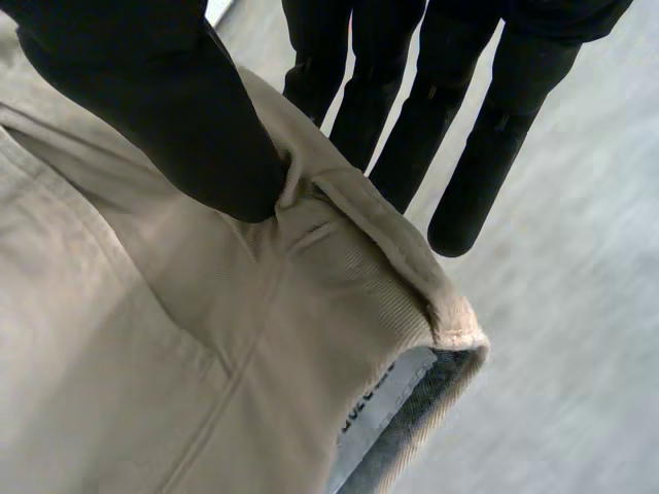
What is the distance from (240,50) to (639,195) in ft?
2.387

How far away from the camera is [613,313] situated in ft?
1.654

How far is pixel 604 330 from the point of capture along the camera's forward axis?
1.657ft

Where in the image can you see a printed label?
(385, 408)

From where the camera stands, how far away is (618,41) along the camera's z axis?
1.780 ft

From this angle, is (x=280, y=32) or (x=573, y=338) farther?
(x=280, y=32)

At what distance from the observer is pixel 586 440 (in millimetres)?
497

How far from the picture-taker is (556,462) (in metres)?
0.507

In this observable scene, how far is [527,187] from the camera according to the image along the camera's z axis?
0.564 m

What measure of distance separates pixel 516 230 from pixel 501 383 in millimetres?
210

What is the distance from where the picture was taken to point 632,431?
0.481m

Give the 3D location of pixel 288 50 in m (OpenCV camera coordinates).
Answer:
(-0.070, -0.365, 0.766)

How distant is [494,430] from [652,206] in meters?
0.351

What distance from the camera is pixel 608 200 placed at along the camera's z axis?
0.522 meters

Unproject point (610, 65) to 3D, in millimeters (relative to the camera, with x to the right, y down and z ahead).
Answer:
(383, -241, 542)

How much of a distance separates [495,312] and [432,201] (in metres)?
0.184

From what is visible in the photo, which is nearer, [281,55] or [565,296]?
[565,296]
